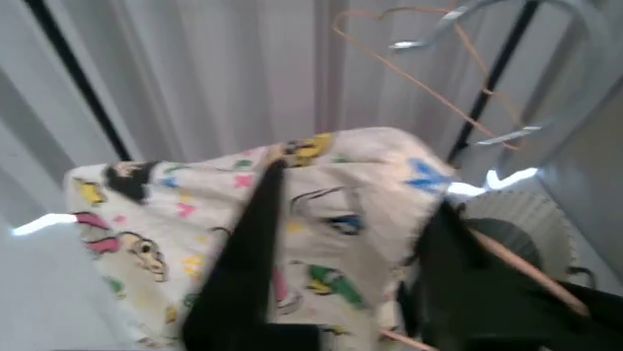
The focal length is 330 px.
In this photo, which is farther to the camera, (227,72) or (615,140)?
(615,140)

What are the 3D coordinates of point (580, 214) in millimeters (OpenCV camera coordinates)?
(1196, 174, 1438)

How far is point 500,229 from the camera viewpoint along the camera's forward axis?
3.605 ft

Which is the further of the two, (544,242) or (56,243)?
(56,243)

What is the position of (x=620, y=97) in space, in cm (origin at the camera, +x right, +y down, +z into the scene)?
(121.2, -30.5, 127.1)

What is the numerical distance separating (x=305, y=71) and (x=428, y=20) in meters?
0.39

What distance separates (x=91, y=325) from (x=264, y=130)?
907 millimetres

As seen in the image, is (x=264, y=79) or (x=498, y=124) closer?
(x=264, y=79)

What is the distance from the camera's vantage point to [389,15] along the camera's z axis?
939 mm

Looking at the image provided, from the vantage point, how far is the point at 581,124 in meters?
1.40

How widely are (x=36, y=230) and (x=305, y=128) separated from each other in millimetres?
1196

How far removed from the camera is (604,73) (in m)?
1.21

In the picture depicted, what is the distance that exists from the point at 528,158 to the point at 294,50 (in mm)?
1232

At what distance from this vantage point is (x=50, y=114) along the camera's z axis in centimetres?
105.7

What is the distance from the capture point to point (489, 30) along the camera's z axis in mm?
1008

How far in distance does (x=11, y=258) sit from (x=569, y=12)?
2.15m

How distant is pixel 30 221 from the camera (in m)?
1.39

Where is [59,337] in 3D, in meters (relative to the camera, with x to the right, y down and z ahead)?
(-0.853, 0.548, 1.101)

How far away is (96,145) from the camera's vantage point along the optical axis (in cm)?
117.5

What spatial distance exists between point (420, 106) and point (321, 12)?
1.653 ft

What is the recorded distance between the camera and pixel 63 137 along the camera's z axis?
44.49 inches
